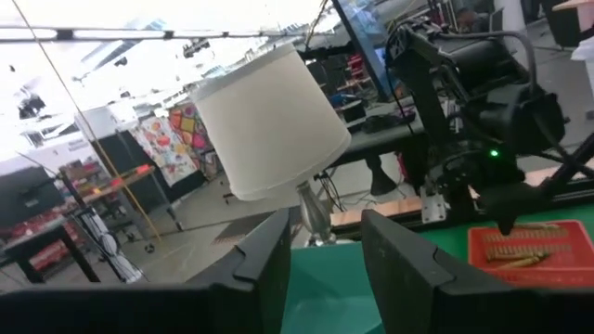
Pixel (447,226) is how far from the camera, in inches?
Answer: 25.9
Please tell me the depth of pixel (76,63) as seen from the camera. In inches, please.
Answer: 156.8
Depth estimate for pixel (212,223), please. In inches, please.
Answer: 161.6
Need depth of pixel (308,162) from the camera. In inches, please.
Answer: 19.8
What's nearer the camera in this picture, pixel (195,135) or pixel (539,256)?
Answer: pixel (539,256)
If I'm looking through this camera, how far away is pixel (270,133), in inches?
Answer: 19.1
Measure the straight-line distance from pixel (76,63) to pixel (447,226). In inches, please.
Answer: 194.7
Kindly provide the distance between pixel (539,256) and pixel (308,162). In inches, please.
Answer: 15.9
